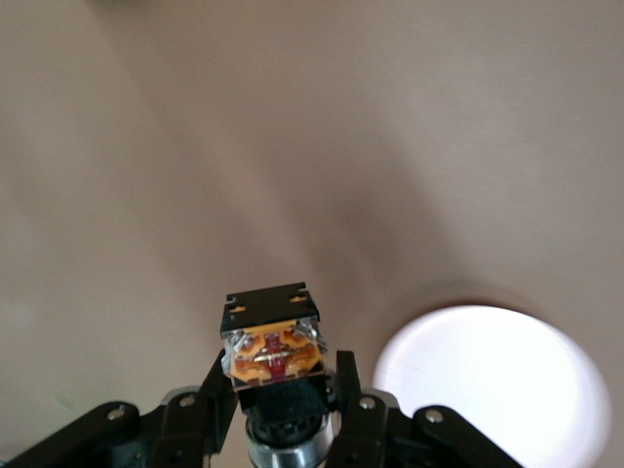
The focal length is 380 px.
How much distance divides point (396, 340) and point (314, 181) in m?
0.170

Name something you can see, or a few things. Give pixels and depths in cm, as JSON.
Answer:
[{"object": "switch", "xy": [275, 341], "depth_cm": 12.6}, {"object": "pink plate", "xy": [488, 389], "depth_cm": 34.7}]

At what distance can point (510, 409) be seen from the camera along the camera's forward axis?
13.56 inches

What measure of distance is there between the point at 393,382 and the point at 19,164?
1.695ft

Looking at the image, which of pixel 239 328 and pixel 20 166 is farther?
pixel 20 166

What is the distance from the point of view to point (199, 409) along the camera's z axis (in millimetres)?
113

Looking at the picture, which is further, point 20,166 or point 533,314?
point 20,166

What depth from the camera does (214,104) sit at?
381 mm

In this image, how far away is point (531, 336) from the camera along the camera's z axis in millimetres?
325

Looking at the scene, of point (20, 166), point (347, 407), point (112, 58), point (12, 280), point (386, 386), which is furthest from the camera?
point (12, 280)

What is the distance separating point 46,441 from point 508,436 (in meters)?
0.380

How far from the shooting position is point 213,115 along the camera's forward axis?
1.255 ft

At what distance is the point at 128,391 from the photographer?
1.586 ft

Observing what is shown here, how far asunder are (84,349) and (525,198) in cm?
54.4

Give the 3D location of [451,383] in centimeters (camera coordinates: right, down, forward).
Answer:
(13.0, 14.1, 35.6)

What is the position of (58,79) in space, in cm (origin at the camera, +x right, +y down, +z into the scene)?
(-29.4, -18.0, 43.0)

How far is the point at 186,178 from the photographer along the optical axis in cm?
40.4

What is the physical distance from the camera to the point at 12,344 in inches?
21.01
